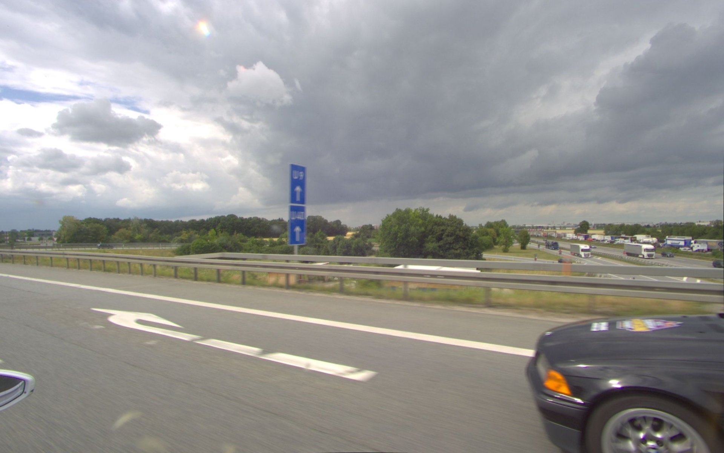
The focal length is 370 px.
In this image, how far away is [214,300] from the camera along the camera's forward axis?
8.62m

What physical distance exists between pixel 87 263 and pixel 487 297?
21.3m

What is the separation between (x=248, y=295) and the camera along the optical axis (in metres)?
9.45

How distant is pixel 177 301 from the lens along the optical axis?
8469mm

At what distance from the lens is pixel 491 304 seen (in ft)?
27.7

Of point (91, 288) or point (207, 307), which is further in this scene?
point (91, 288)

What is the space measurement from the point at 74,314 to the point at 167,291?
290 cm

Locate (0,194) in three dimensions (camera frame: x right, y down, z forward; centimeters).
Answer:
(-3178, -326, 3249)

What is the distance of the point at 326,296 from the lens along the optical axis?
30.6 ft

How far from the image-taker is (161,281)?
12.5 metres

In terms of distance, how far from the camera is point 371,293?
10438 mm

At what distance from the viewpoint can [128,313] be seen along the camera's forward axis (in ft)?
23.3

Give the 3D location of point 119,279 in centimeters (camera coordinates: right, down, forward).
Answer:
(-842, 155, 1283)

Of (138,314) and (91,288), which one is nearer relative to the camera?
(138,314)

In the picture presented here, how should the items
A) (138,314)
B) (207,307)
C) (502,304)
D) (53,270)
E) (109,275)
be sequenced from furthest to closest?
(53,270), (109,275), (502,304), (207,307), (138,314)

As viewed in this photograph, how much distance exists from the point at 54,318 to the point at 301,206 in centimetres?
694

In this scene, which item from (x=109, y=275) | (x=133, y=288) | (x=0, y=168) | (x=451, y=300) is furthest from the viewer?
(x=0, y=168)

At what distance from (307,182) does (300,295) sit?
4.27m

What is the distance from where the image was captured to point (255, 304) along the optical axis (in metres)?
8.09

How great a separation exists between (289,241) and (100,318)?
5.81m

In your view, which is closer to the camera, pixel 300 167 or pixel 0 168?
pixel 300 167

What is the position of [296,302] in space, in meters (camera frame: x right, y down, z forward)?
(-1.49, 1.50, 8.40)

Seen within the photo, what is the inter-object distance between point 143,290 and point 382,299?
660 centimetres
